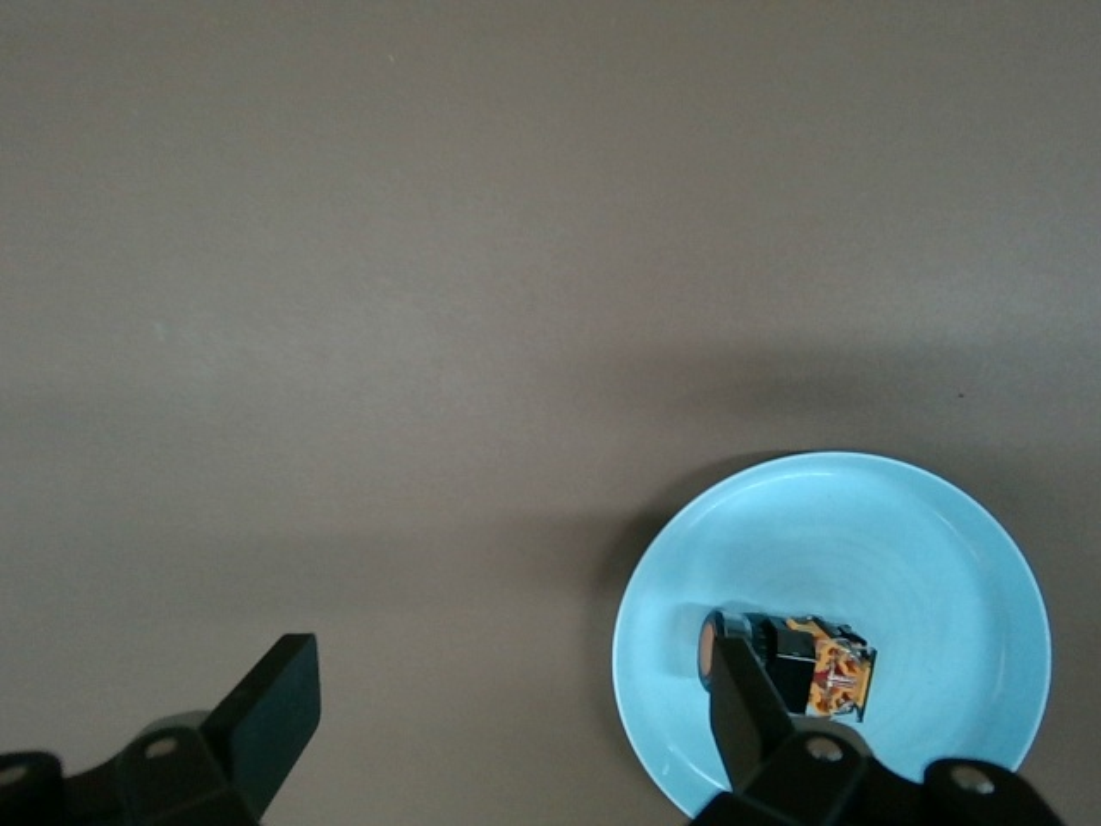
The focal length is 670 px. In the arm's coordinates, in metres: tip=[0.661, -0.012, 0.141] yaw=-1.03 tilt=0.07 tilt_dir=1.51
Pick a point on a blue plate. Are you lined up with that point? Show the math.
Blue plate: pixel (862, 541)
Going straight down, the gripper lands at: (552, 540)
Gap right in the image ≈ 0.138 m
Gap up in the image ≈ 0.000 m
Image right, in the arm's axes = (cos(yaw), sin(yaw)) = (cos(-1.03), sin(-1.03)) = (0.515, -0.857)
Image up, in the arm's axes = (-sin(yaw), cos(yaw)) = (0.857, 0.515)
Move = gap right × image right + gap up × image up = 0.138 × (0.515, -0.857) + 0.000 × (0.857, 0.515) = (0.071, -0.118) m
New position = tip + move = (0.661, -0.012) + (0.071, -0.118) = (0.732, -0.130) m
Length of the move = √(0.071² + (-0.118)²) = 0.138 m
Lined up (within 0.02 m)? 0.138 ≥ 0.02, so no
